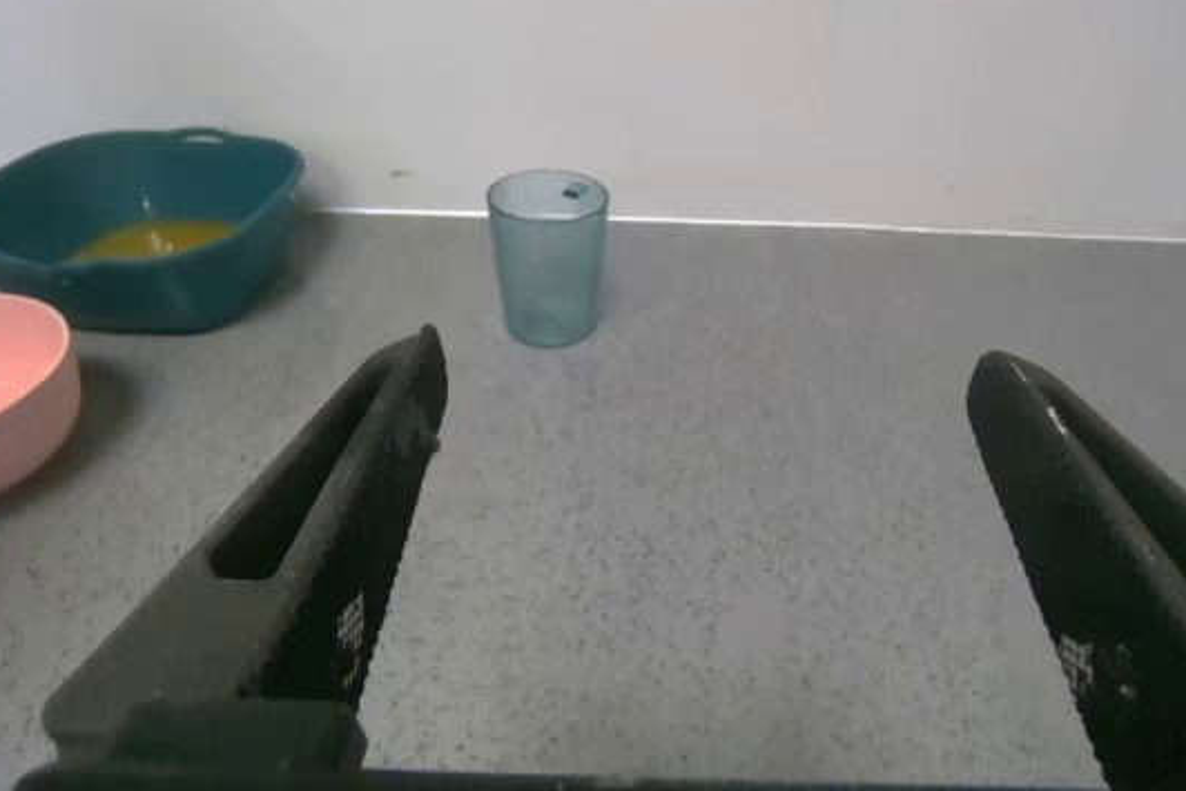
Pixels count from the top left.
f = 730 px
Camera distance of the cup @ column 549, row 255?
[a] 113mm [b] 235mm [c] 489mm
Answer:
c
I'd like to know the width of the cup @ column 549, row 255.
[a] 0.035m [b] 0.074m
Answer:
b
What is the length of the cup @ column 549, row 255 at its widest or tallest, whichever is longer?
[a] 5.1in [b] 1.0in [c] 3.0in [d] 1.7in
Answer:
a
